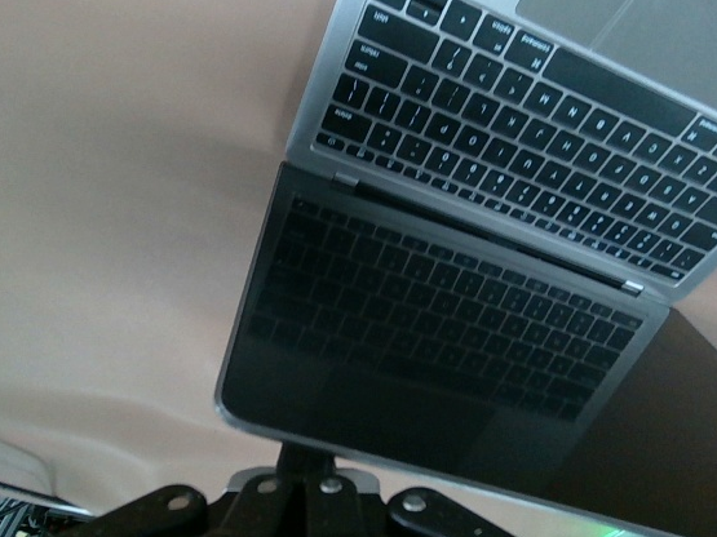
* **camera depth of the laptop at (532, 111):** 28.1 cm
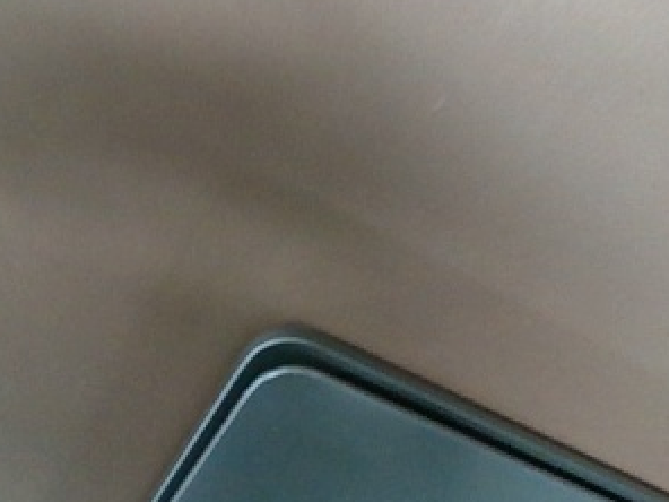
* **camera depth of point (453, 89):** 15.9 cm
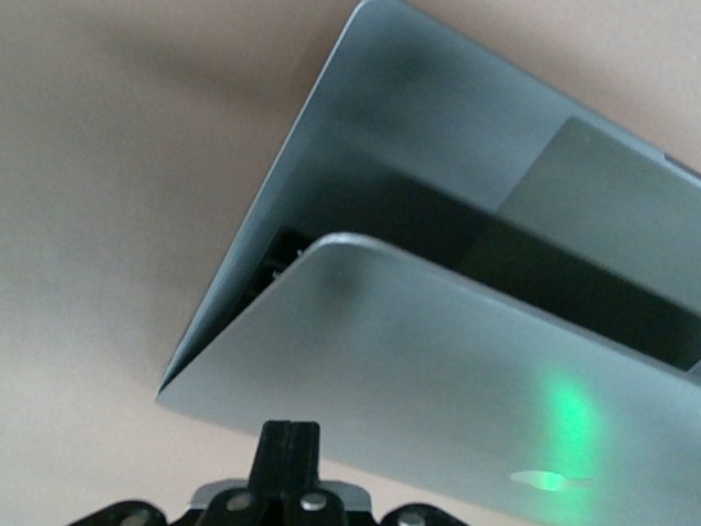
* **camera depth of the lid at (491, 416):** 25.3 cm
